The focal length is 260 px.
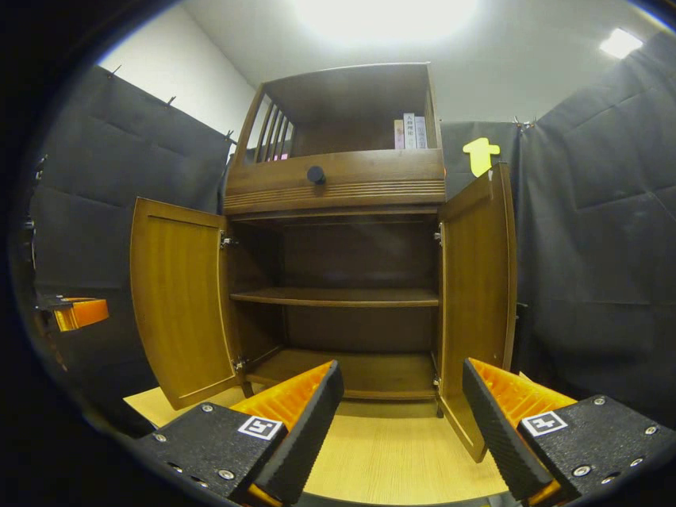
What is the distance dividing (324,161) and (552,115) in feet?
3.652

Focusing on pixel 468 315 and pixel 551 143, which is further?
pixel 551 143

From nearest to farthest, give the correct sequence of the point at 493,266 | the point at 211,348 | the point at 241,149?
1. the point at 493,266
2. the point at 211,348
3. the point at 241,149

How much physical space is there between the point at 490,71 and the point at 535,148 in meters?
1.025

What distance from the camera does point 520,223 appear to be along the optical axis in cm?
103.7

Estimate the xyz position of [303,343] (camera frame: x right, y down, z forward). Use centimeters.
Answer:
(-16.0, 42.3, 100.0)

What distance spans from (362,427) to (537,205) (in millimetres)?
1217

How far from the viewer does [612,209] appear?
0.422 metres

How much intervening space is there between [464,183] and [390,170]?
86.9cm

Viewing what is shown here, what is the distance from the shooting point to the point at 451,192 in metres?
1.201

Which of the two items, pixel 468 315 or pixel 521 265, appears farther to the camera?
pixel 521 265

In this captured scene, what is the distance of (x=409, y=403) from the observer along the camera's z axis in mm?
605

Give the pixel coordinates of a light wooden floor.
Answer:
(382, 457)

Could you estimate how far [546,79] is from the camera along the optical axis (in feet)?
2.890

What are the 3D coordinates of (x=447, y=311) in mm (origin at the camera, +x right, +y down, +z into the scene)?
(221, 139, 476)

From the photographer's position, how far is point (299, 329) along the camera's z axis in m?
1.007

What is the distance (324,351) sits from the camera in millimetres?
908

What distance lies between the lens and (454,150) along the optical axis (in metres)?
1.222
